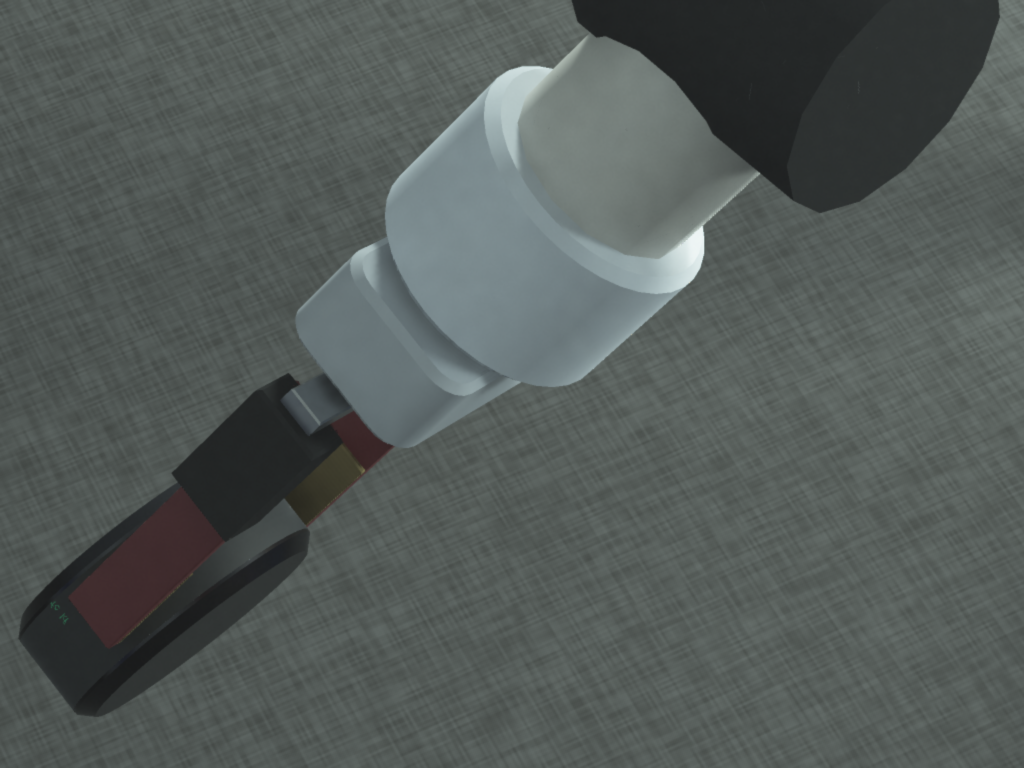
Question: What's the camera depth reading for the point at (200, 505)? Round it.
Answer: 87 cm.

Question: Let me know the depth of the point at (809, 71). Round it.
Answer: 77 cm.

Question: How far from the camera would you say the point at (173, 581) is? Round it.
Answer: 90 cm.

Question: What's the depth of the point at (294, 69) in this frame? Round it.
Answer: 140 cm.

